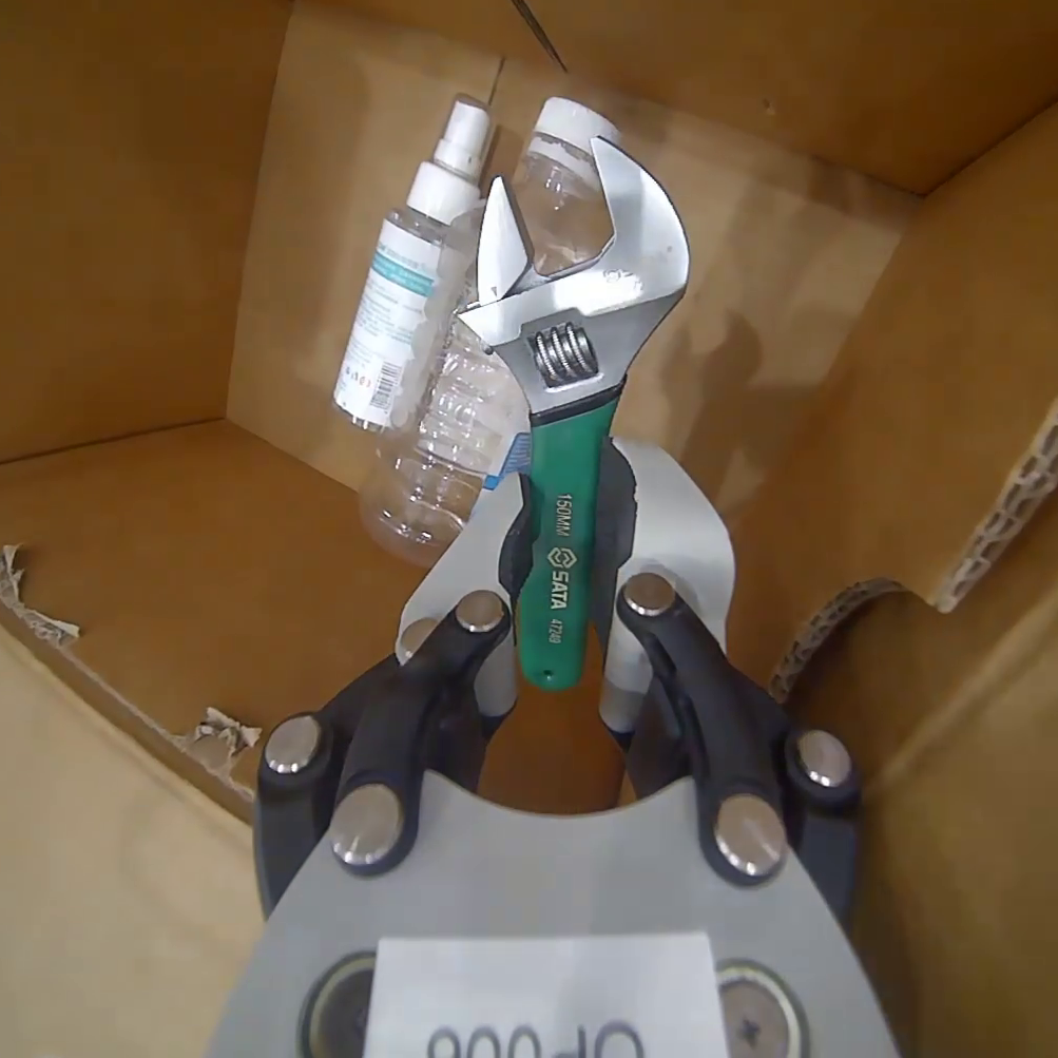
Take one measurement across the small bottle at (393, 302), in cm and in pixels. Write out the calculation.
True size ≈ 13.8 cm
Opposite edges: (348, 413), (476, 101)
Size in pixels = √((476 − 348)² + (413 − 101)²) = 337 px
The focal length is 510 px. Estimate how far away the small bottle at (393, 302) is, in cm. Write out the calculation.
Depth = focal length × true size / size in pixels = 510 × 13.8 / 337 = 20.9 cm
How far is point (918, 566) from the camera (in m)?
0.074
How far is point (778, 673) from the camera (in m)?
0.110
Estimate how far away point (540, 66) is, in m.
0.195
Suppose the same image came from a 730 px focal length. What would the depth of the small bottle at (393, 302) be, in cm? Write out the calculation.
Depth = focal length × true size / size in pixels = 730 × 13.8 / 337 = 29.9 cm
